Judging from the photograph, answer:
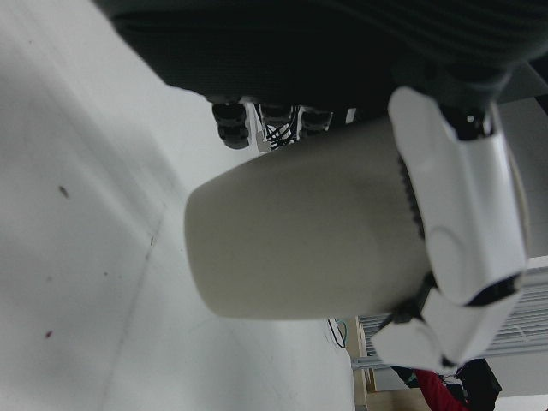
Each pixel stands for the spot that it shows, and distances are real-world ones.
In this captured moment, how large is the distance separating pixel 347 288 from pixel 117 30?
8.4 centimetres

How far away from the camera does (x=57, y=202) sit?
206 mm

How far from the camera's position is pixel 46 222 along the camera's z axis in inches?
7.76

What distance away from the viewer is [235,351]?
402 mm

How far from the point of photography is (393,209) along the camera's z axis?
0.105 metres

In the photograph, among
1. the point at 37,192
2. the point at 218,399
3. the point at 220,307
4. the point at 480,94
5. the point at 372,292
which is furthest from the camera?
the point at 218,399

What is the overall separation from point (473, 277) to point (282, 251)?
53mm

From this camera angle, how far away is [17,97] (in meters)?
0.193

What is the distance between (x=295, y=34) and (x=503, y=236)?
0.055 metres

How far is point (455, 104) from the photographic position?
2.76 inches

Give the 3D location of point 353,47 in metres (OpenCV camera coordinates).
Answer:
(0.015, -0.031, 0.078)

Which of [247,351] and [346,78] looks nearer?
[346,78]

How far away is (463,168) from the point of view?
0.072 meters

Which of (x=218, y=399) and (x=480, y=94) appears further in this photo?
(x=218, y=399)

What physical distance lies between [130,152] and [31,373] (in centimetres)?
15.5

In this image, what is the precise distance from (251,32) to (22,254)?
16.2cm

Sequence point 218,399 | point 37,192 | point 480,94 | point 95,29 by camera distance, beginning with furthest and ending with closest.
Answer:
point 218,399
point 95,29
point 37,192
point 480,94

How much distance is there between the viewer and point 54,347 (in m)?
0.189

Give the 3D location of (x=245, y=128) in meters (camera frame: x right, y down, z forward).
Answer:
(-0.012, -0.031, 0.161)

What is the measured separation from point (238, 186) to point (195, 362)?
241 millimetres

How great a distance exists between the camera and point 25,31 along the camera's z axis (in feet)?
0.672

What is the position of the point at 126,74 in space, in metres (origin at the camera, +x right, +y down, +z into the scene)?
(-0.110, -0.096, 0.293)

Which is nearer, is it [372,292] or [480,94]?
[480,94]
